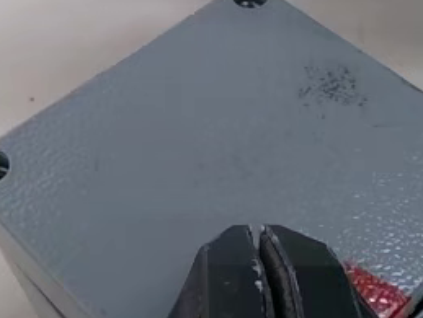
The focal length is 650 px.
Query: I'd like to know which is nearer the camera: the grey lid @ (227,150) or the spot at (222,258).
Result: the spot at (222,258)
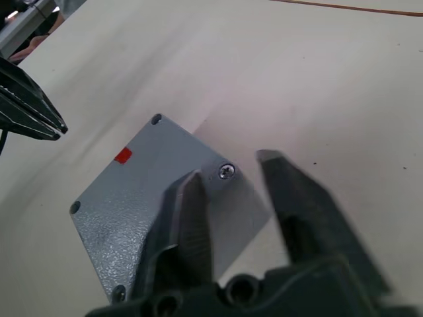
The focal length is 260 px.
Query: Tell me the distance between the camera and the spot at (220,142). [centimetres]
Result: 18.5 cm
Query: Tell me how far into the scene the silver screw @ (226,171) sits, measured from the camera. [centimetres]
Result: 10.5 cm
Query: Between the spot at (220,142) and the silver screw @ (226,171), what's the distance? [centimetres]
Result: 8.2 cm
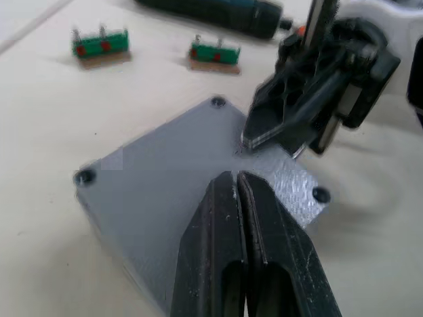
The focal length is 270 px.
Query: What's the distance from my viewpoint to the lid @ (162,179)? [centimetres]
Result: 10.4 cm
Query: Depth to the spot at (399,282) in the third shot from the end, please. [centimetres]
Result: 10.2 cm
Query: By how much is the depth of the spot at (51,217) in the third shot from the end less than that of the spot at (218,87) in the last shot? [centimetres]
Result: 12.9 cm
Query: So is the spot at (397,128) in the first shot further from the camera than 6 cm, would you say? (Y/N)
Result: Y
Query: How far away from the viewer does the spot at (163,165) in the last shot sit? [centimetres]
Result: 10.8 cm
